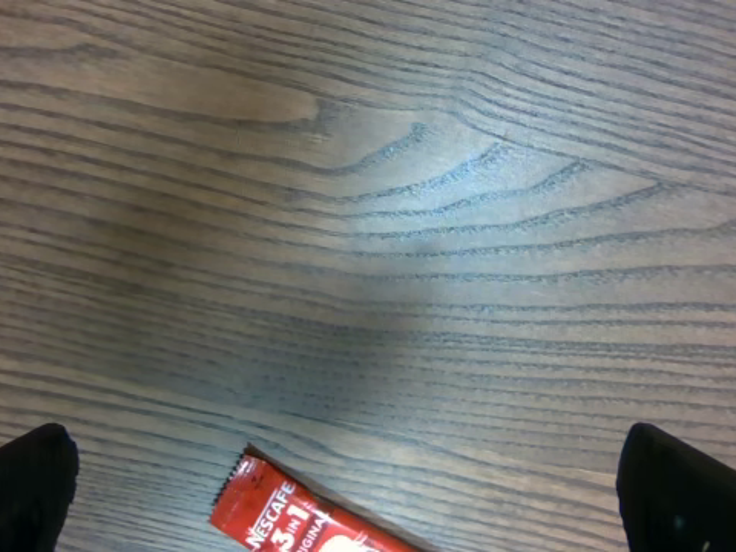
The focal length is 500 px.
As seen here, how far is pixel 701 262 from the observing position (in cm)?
20.0

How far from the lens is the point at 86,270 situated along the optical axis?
0.181 meters

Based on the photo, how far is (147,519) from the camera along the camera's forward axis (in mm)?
200

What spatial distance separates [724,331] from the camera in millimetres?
206

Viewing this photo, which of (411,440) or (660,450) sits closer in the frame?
(660,450)

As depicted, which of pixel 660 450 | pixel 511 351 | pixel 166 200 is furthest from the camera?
pixel 511 351

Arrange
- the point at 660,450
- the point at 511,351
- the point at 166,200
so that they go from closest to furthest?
the point at 660,450, the point at 166,200, the point at 511,351

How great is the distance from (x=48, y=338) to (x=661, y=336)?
24.1 centimetres

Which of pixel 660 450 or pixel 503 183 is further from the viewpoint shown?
pixel 503 183

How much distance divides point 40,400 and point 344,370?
121 mm

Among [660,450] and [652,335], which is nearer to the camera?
[660,450]

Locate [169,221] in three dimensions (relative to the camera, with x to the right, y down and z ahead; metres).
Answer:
(-0.074, -0.020, 0.181)

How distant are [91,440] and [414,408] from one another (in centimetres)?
13.1

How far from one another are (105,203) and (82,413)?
84 millimetres

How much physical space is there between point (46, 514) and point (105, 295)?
118mm

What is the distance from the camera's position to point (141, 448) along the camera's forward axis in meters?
0.195

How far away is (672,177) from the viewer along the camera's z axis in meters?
0.194

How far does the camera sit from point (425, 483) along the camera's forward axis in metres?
0.207

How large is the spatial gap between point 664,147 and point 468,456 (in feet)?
0.462

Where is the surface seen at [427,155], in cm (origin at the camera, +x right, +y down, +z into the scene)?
(2.1, -4.4, 18.5)

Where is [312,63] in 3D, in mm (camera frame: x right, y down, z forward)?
(-20, -76, 176)

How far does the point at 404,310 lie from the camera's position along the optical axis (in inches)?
7.64

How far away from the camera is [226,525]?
0.645 feet
